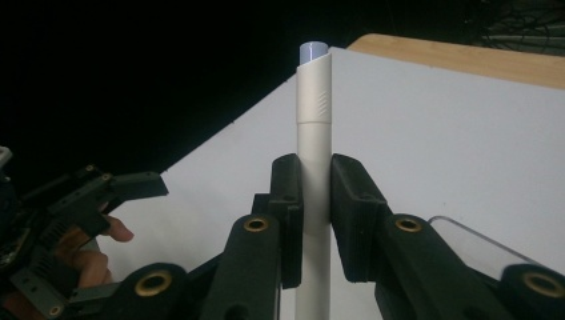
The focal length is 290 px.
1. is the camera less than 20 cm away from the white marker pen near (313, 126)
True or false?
true
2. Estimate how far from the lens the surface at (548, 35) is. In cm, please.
approximately 148.1 cm
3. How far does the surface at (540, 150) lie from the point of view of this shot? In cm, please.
approximately 28.8 cm
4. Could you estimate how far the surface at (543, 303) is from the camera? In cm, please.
approximately 5.0 cm
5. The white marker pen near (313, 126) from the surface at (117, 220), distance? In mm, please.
approximately 245 mm
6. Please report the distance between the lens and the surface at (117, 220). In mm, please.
approximately 261 mm
